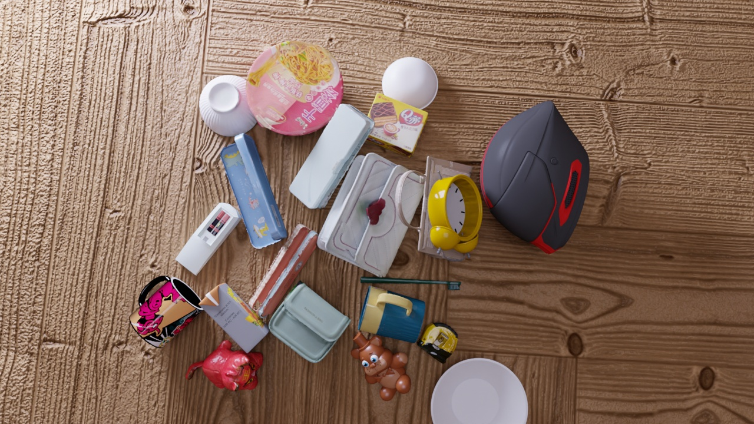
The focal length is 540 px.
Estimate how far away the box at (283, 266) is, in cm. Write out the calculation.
Edge pixels: (310, 230), (257, 313)
True size ≈ 18.3 cm
Size in the image = √((310 − 257)² + (313 − 230)²) = 98 px
Depth = focal length × true size ÷ size in the image = 540 × 18.3 ÷ 98 = 100.8 cm
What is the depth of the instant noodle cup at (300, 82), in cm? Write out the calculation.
Edge pixels: (246, 88), (343, 88)
True size ≈ 18.3 cm
Size in the image = 343 − 246 = 97 px
Depth = focal length × true size ÷ size in the image = 540 × 18.3 ÷ 97 = 101.9 cm
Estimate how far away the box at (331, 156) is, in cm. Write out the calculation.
Edge pixels: (359, 110), (303, 203)
True size ≈ 20.0 cm
Size in the image = √((359 − 303)² + (203 − 110)²) = 109 px
Depth = focal length × true size ÷ size in the image = 540 × 20.0 ÷ 109 = 99.1 cm
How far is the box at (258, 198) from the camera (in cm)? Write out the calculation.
Edge pixels: (234, 136), (273, 244)
True size ≈ 21.2 cm
Size in the image = √((273 − 234)² + (244 − 136)²) = 115 px
Depth = focal length × true size ÷ size in the image = 540 × 21.2 ÷ 115 = 99.5 cm
